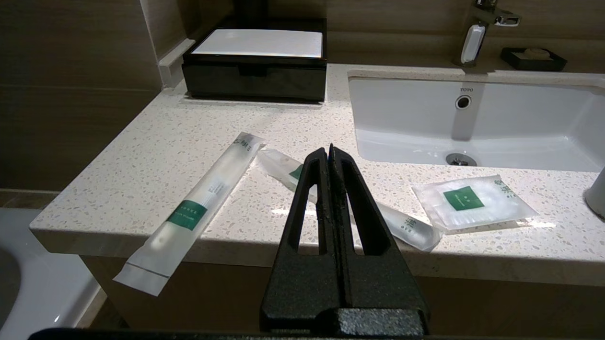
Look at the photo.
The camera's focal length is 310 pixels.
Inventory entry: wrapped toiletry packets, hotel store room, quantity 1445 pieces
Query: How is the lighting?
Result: The lighting is somewhat dim, with the lower part of the scene in shadow.
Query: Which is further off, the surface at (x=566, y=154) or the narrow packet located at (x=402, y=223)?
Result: The surface at (x=566, y=154).
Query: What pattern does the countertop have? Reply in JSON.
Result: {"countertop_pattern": "speckled"}
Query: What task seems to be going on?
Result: Picking up or sorting toiletry packets
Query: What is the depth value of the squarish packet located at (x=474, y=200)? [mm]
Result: 304 millimeters or so.
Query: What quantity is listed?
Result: 1445 pieces
